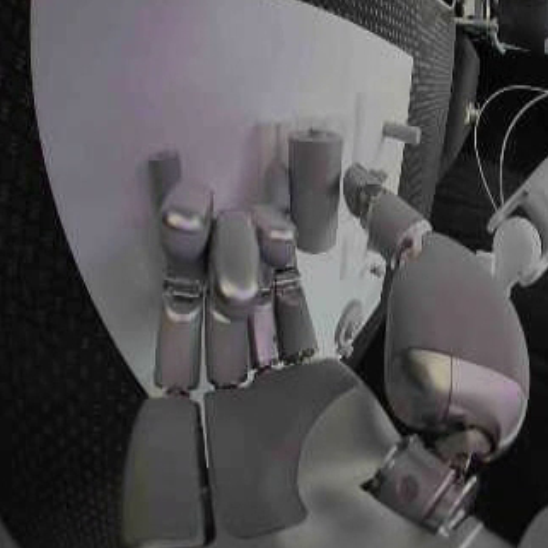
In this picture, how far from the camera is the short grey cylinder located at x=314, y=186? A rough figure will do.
0.13 m

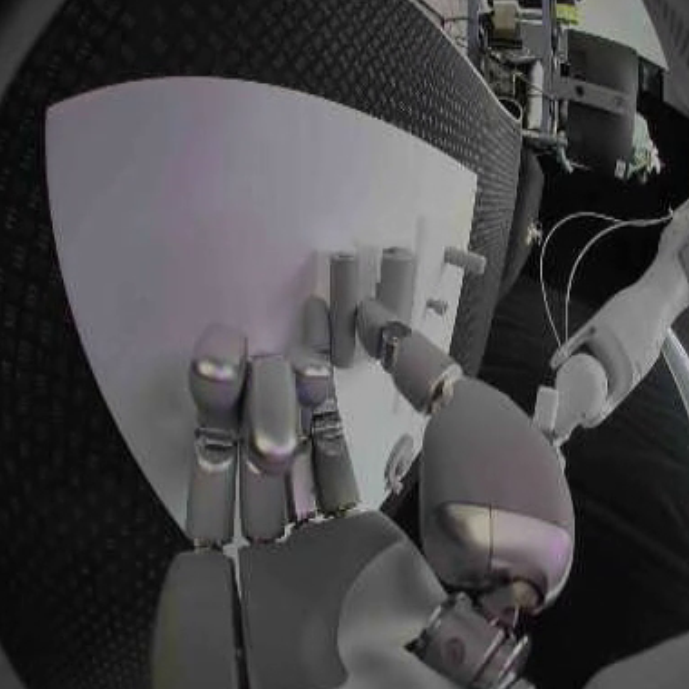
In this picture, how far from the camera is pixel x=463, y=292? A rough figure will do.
0.35 m

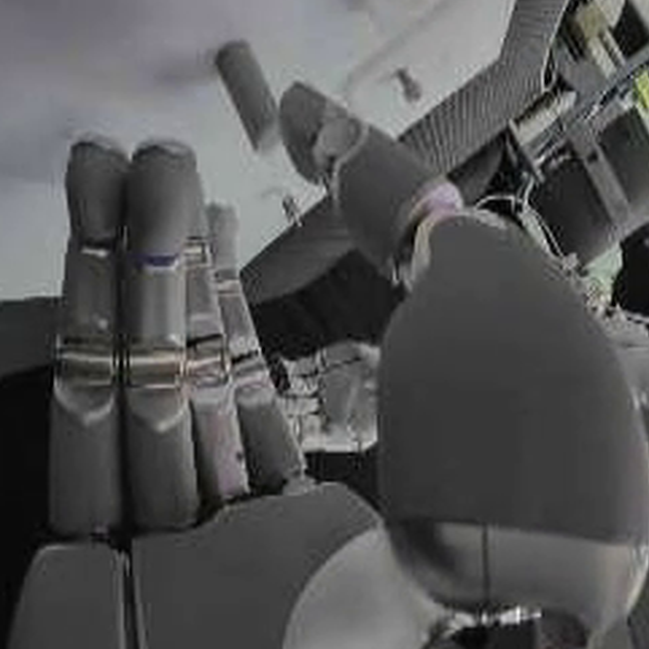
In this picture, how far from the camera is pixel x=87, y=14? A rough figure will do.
0.08 m

